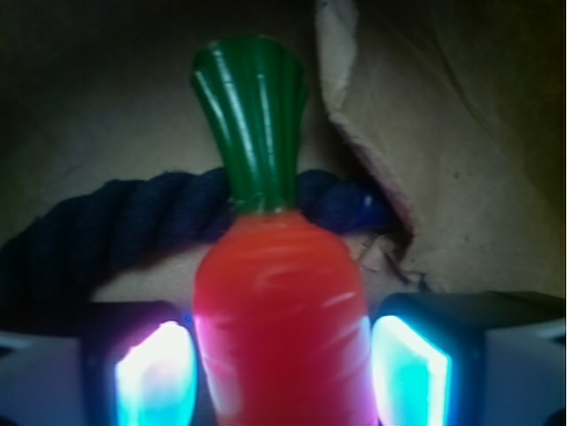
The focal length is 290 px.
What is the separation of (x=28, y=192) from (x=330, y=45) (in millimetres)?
83

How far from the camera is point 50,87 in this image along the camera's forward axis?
73 millimetres

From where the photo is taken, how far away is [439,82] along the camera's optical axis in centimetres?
8.5

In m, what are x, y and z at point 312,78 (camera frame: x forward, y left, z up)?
(0.078, -0.012, 0.037)

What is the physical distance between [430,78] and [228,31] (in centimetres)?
6.0

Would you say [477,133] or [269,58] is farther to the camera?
[477,133]

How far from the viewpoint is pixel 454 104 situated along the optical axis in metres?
0.09

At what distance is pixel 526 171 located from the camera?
0.08m

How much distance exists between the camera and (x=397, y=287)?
0.256 feet

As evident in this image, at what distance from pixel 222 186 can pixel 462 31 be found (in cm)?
8.7

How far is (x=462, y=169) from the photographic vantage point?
0.08 metres

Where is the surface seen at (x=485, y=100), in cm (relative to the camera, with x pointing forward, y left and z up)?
(8.5, -6.7, 3.6)

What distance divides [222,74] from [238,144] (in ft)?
0.05

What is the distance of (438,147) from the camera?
0.273ft

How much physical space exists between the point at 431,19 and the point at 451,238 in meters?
0.07

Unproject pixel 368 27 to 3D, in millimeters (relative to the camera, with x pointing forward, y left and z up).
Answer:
(80, -28, 54)

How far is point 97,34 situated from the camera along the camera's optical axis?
7.3 centimetres

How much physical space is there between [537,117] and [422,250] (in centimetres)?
5.9

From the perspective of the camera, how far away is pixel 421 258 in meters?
0.08
